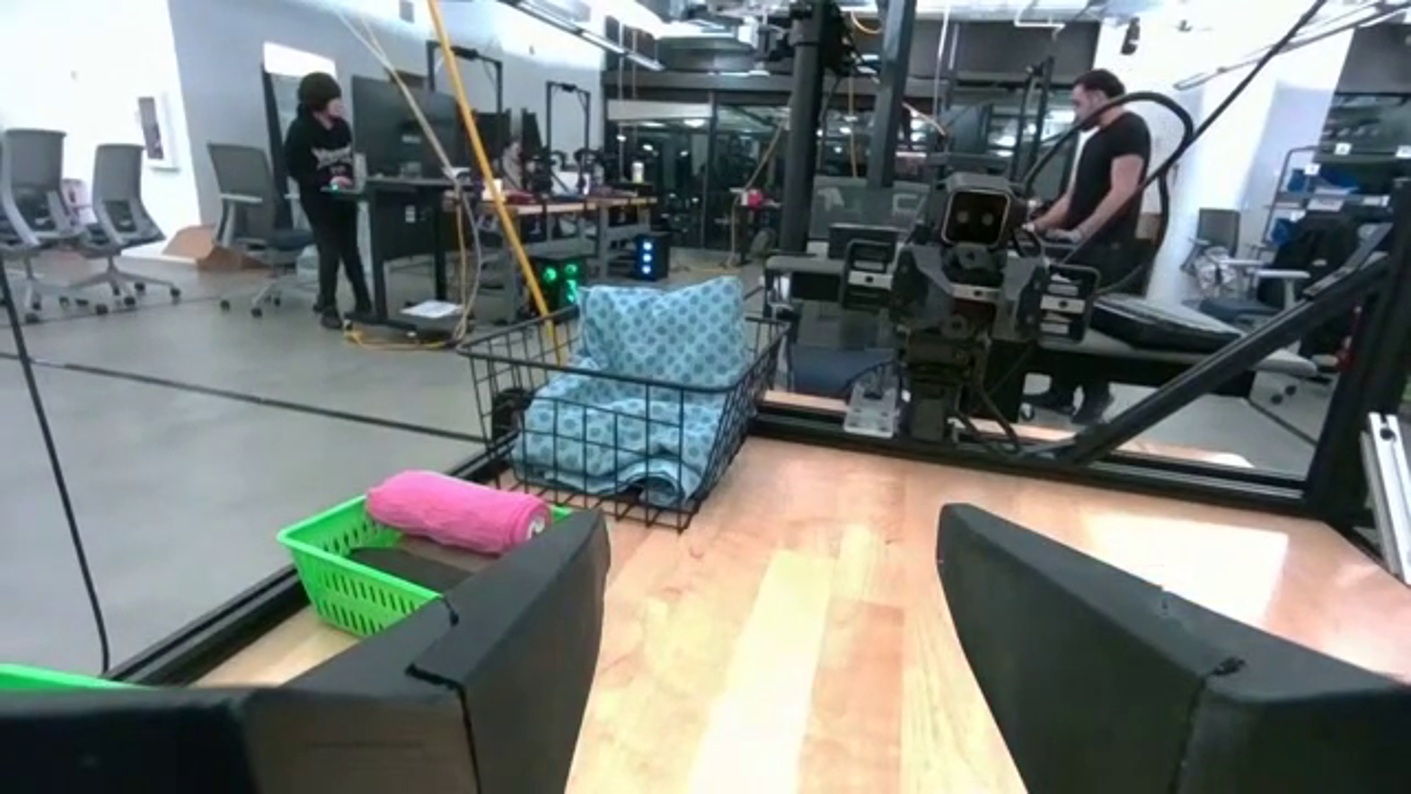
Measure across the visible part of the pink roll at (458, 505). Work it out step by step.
Actual span ≈ 3.9 cm
Opposite edges: (449, 543), (464, 481)
Apparent span = √((464 - 449)² + (543 - 481)²) = 64 px
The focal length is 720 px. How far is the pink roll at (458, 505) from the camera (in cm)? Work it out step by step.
Distance from the camera = focal length × actual span / apparent span = 720 × 3.9 / 64 = 43.9 cm
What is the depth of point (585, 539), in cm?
9.2
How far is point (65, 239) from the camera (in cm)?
437.4
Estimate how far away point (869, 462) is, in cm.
70.1
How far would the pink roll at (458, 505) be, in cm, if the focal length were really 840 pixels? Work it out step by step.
Distance from the camera = focal length × actual span / apparent span = 840 × 3.9 / 64 = 51.2 cm
